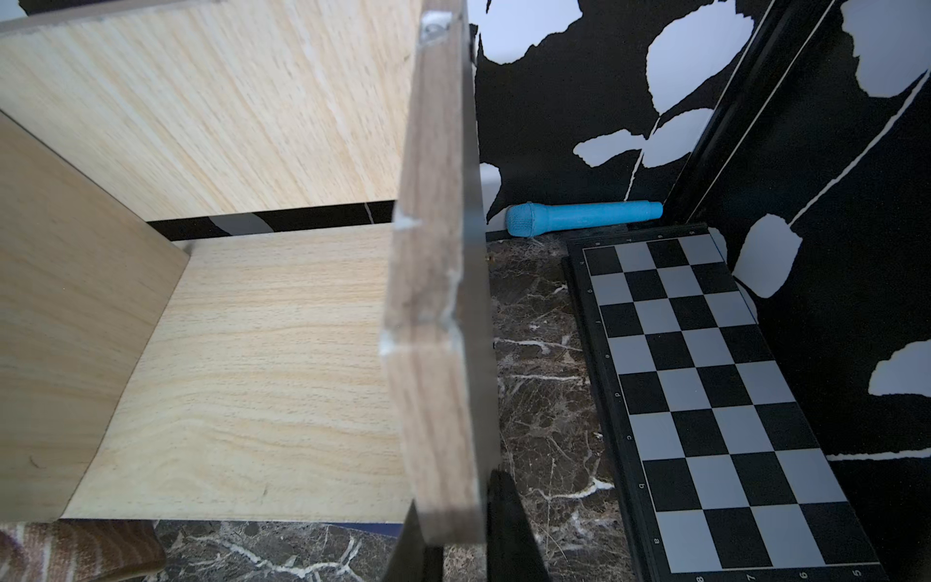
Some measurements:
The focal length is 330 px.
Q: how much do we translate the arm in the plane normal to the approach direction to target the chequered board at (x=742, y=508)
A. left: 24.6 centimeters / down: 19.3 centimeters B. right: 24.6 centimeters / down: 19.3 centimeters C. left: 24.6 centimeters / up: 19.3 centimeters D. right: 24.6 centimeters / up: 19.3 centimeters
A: B
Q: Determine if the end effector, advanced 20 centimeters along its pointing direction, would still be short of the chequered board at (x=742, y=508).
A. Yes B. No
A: B
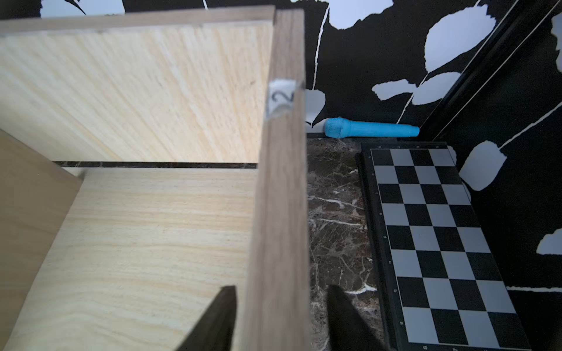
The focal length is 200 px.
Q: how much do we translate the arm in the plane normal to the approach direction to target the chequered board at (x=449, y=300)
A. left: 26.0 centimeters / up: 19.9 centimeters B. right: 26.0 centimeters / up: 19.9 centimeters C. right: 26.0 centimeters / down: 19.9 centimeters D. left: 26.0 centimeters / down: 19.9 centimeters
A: C
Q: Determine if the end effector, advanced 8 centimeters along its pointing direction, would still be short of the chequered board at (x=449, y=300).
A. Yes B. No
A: A
